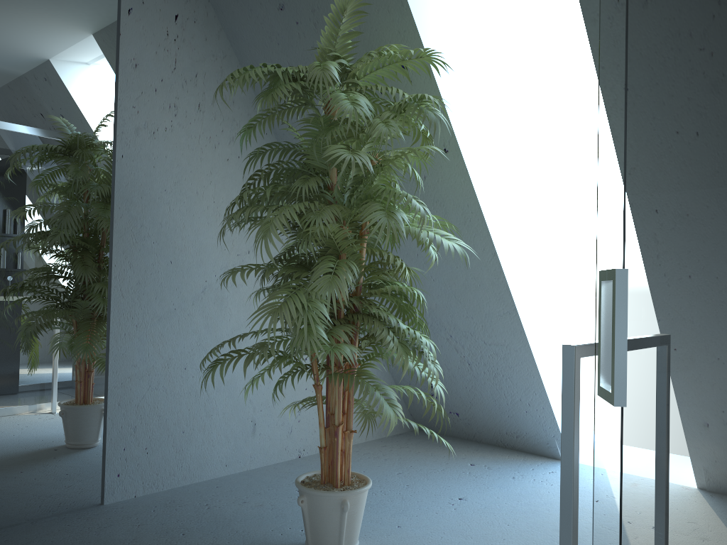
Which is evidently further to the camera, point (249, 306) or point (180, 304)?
point (249, 306)

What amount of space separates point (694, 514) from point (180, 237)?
2.68m

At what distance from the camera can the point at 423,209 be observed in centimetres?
197

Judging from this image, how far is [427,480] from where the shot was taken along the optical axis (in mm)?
3217

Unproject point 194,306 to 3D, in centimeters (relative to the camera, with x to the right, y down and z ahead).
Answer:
(-83, 17, 309)

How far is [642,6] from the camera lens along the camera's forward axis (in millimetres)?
727

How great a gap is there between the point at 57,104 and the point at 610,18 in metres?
2.49

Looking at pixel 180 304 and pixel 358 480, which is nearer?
pixel 358 480

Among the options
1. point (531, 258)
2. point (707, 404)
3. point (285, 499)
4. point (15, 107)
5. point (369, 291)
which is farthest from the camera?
point (531, 258)

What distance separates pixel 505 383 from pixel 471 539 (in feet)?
4.08

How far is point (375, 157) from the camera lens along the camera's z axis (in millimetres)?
2250

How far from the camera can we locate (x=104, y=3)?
9.10 ft

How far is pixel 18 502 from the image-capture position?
8.25 ft

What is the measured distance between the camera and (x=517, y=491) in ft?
10.1

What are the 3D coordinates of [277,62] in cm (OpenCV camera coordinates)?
(-43, -104, 313)

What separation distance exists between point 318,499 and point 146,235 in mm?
1457

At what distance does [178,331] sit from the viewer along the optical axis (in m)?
3.02

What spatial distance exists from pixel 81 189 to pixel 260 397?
1.40 m

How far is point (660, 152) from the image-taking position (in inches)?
28.3

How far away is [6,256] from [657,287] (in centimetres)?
248

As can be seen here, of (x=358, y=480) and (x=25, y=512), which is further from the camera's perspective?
(x=25, y=512)

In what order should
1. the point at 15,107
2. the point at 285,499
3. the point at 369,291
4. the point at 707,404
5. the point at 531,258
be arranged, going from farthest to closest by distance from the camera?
the point at 531,258 > the point at 285,499 > the point at 15,107 > the point at 369,291 > the point at 707,404

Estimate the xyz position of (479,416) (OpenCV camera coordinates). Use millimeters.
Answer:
(718, 889, 3895)
